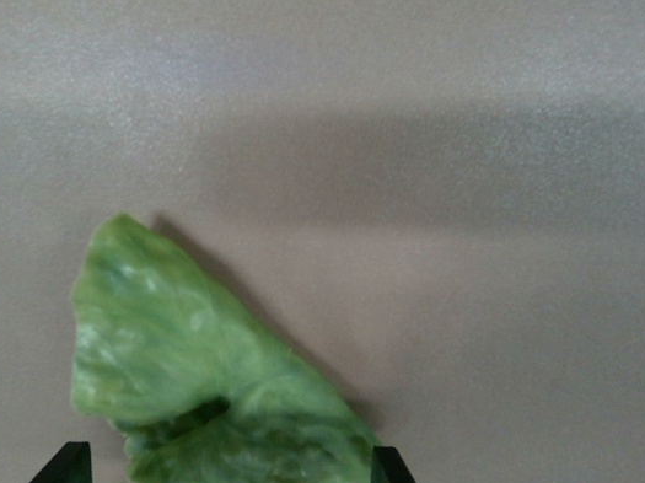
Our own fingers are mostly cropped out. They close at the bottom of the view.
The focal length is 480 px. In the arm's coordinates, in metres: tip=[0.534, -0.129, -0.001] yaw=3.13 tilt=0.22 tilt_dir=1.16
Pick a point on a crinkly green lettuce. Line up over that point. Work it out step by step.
Crinkly green lettuce: at (209, 407)
Where the gripper would land: (232, 469)
Gap right in the picture ≈ -0.004 m
Gap up in the picture ≈ 0.030 m
Picture right, in the arm's axes = (cos(yaw), sin(yaw)) = (cos(3.13), sin(3.13)) = (-1.000, 0.012)
Picture up, in the arm's axes = (-sin(yaw), cos(yaw)) = (-0.012, -1.000)
Move = gap right × picture right + gap up × picture up = -0.004 × (-1.000, 0.012) + 0.030 × (-0.012, -1.000) = (0.004, -0.030) m
Goal = tip + move = (0.534, -0.129) + (0.004, -0.030) = (0.538, -0.159) m
Distance to move = √(0.004² + (-0.030)²) = 0.030 m
Lined up to begin with (within 0.02 m)? 0.030 ≥ 0.02, so no
